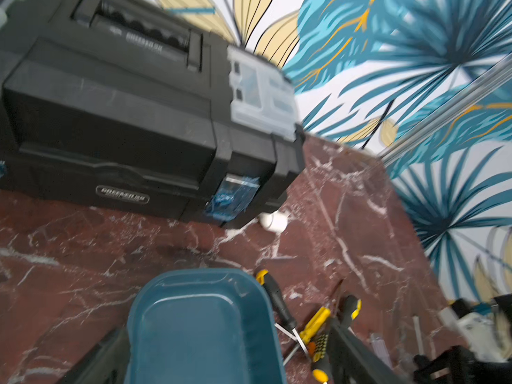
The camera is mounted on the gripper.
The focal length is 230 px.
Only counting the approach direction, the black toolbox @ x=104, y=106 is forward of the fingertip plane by 14 centimeters.
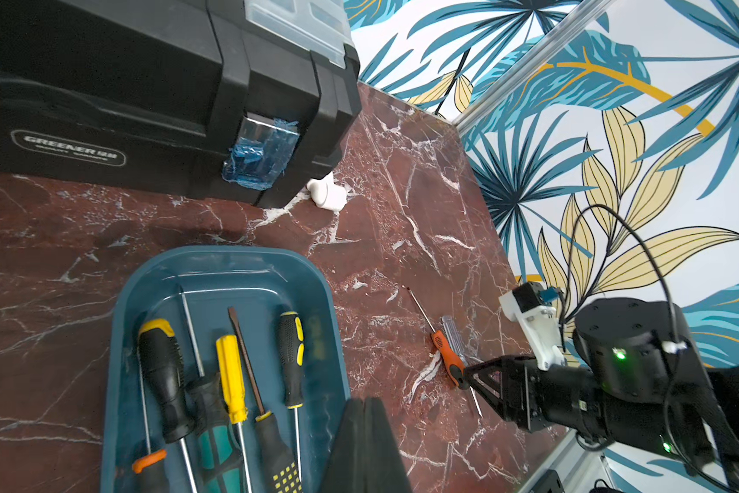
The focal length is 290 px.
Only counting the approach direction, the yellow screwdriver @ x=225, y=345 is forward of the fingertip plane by 13 centimeters.
